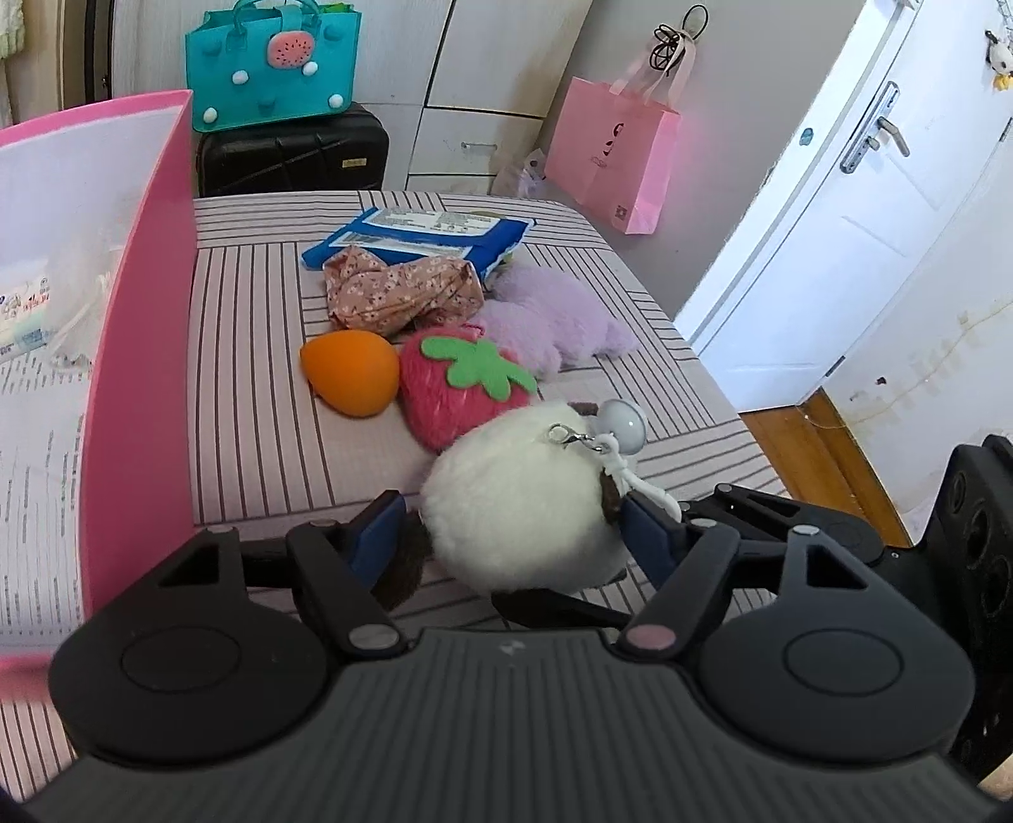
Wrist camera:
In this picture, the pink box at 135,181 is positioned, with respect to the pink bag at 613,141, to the left.
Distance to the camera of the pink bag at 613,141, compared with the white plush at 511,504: farther.
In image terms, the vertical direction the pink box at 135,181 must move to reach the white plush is down.
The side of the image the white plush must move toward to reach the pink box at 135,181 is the left.
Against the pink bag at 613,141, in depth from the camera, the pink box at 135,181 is closer.
